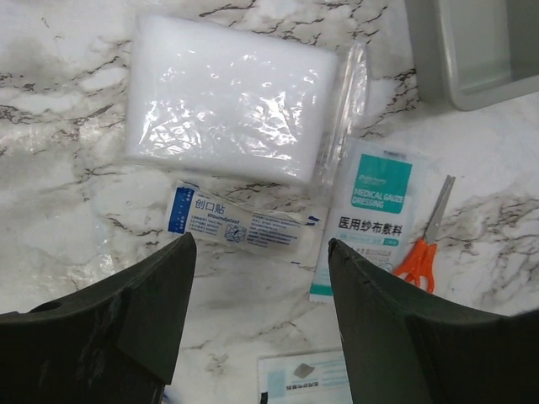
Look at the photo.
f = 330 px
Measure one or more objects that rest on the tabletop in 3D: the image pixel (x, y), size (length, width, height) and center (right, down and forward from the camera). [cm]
clear plastic cotton bag: [210, 98], [12.2, 8.1, 2.4], [-0.5, -5.0, 17.0] cm

